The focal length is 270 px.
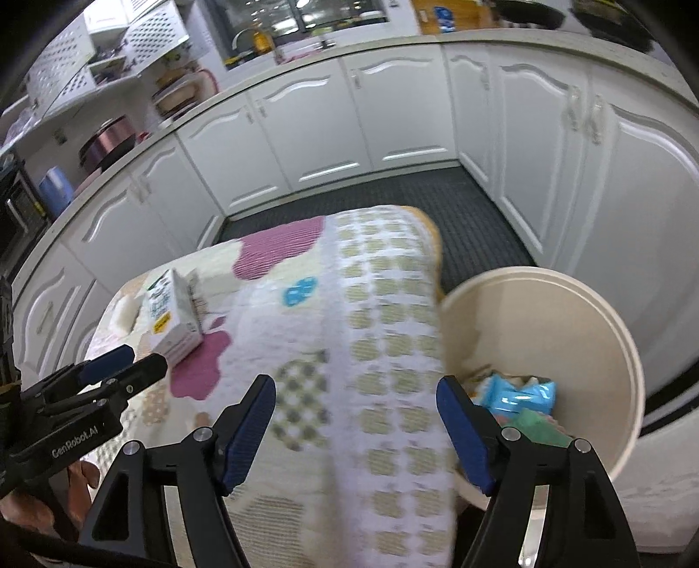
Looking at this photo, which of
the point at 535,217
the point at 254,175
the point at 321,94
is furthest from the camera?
the point at 254,175

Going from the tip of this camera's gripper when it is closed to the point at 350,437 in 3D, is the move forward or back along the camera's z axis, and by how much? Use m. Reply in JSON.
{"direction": "forward", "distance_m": 0.024}

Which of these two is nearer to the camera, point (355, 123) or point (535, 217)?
point (535, 217)

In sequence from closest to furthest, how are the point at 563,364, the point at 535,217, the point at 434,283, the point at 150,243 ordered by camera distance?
the point at 434,283 → the point at 563,364 → the point at 535,217 → the point at 150,243

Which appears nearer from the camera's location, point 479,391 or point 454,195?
point 479,391

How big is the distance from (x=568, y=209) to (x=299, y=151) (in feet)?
3.93

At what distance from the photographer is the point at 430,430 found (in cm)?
14.4

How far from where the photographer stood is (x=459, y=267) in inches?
33.56

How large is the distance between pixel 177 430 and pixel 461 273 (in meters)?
0.86

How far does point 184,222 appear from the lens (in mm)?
1081

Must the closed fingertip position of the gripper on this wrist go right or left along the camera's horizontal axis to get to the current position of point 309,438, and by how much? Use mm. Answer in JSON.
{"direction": "left", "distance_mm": 28}

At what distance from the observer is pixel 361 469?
13.9cm

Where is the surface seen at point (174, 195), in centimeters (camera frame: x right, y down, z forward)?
(-84.9, -54.7, 99.8)

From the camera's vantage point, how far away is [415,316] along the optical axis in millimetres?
190

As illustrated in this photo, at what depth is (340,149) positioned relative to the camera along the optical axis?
1.18 metres

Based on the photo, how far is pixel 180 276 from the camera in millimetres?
282

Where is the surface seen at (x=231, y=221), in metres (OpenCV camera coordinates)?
(-0.742, -0.550, 1.485)

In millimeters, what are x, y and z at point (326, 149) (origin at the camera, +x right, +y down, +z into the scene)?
(-129, -806, 1176)

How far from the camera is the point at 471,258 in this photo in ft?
2.81

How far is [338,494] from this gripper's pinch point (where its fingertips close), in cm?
7.4

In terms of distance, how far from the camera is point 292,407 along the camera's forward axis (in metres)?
0.18

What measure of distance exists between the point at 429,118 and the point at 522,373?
1.22m

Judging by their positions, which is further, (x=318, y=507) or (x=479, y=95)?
(x=479, y=95)

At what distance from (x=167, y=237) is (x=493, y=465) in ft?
4.26

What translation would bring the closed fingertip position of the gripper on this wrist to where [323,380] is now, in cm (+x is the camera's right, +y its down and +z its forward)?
(-2.1, 1.2, 5.4)

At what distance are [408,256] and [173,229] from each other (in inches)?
47.82

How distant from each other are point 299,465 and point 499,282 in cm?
26.9
